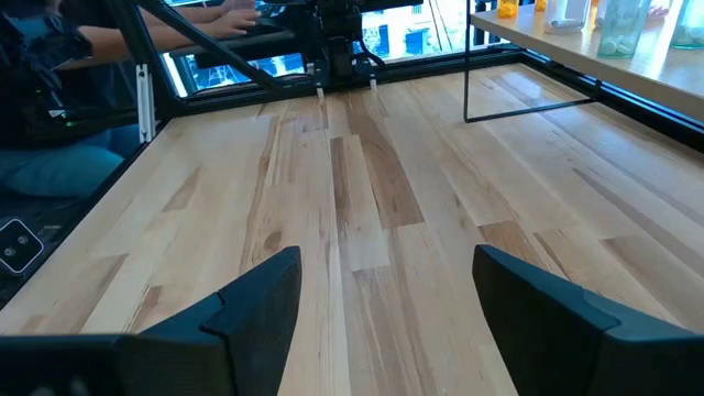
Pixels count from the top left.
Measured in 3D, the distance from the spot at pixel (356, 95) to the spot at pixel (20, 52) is 61 cm.
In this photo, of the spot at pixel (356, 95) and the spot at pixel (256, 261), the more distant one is the spot at pixel (356, 95).
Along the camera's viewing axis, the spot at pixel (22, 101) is 67 cm out.
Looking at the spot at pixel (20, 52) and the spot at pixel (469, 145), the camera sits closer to the spot at pixel (469, 145).
